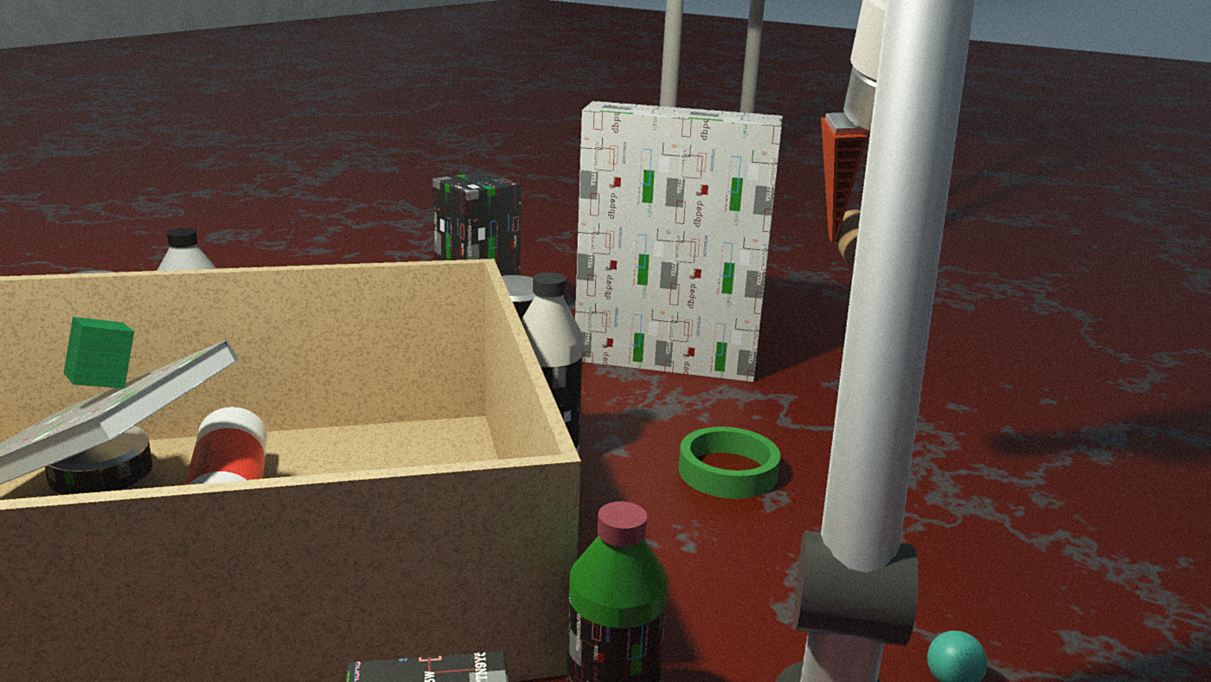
Operator: I'm wondering whether the box at [674, 236] is less wide than 5.9 inches. Write 1 for yes and 0 for no.
Robot: 0
Operator: Next: overall length of the box at [674, 236].
Robot: 11.7 inches
Operator: Depth of the box at [674, 236] from the viewer?
Robot: 44.1 inches
Operator: Camera distance of the can at [104, 466]?
Robot: 34.4 inches
Operator: Which is at less depth: the block at [99, 352] or the ball at [957, 658]?
Robot: the ball
